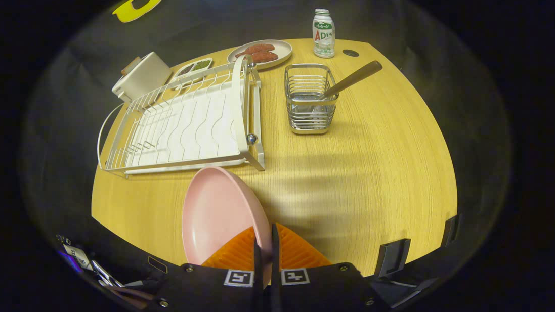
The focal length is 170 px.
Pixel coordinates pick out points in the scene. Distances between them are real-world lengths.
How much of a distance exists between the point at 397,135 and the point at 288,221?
0.881ft

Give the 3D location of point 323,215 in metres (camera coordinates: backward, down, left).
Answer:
(-0.221, 0.099, -0.068)

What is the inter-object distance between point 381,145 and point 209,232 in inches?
12.64

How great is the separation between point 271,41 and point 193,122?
419 mm

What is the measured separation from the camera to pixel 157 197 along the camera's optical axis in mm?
275

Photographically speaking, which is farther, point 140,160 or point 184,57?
point 184,57

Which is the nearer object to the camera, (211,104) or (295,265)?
(295,265)

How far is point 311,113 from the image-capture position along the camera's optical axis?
24.7cm

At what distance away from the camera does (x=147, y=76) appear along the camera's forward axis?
1.209 ft

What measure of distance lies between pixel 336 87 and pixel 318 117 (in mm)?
68

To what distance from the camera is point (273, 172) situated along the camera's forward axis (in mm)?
265

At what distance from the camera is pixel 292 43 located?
18.44 inches

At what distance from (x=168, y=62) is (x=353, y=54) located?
78.4 centimetres

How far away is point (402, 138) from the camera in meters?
0.25

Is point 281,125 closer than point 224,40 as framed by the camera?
Yes

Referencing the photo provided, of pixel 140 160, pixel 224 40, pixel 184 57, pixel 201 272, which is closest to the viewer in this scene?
pixel 201 272

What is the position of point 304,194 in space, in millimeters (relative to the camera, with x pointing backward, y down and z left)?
(-240, 66, -42)

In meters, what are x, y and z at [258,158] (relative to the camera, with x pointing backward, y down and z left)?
(-0.277, 0.004, 0.031)

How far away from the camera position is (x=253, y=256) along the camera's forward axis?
0.278ft

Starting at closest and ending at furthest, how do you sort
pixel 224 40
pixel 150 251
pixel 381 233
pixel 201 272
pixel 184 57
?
1. pixel 201 272
2. pixel 381 233
3. pixel 150 251
4. pixel 224 40
5. pixel 184 57

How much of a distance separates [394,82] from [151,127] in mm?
699

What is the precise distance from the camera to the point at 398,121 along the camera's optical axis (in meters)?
0.27

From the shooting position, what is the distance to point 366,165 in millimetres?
245
